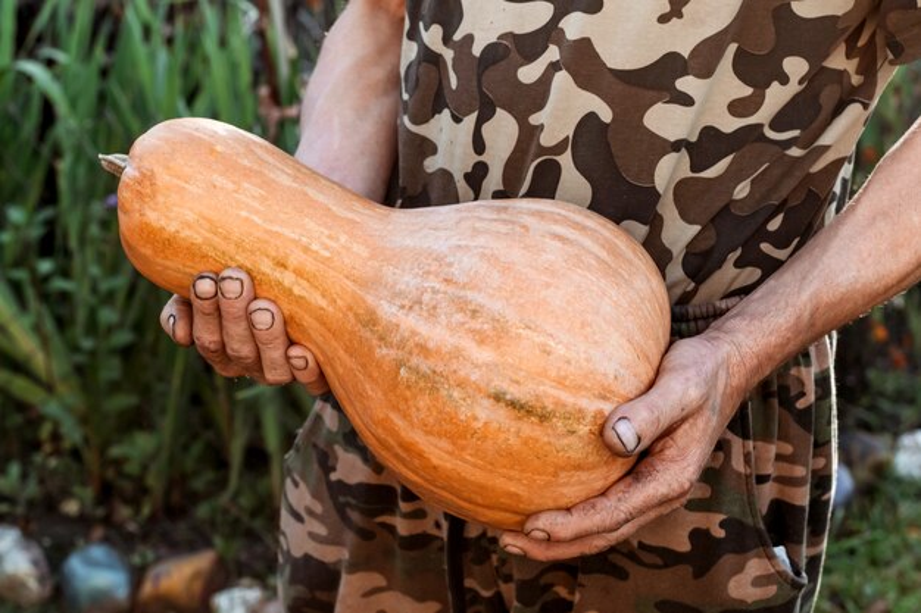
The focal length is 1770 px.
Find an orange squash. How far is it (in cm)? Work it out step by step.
Position in the image: (420, 313)
Endpoints: (106, 159), (614, 406)
Size in the image = √((614 − 106)² + (406 − 159)²) = 565 px
True size ≈ 34.0 cm
Depth = focal length × true size ÷ size in the image = 1770 × 34.0 ÷ 565 = 106.5 cm
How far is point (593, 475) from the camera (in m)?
1.044
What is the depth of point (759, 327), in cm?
107.4
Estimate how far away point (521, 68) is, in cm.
112.0
